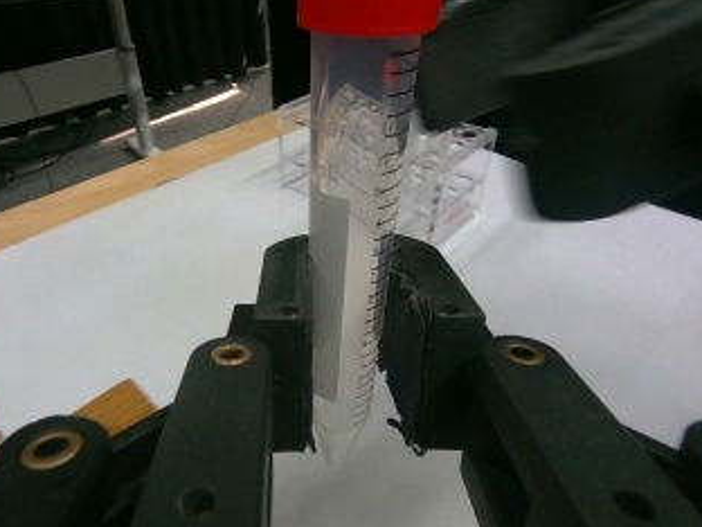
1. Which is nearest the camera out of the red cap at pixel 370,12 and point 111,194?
The red cap at pixel 370,12
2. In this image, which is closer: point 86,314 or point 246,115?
Point 86,314
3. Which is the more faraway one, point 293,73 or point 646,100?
Point 293,73
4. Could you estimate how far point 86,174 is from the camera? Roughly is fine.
Approx. 1679 mm
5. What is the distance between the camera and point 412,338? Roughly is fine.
Approx. 79 mm
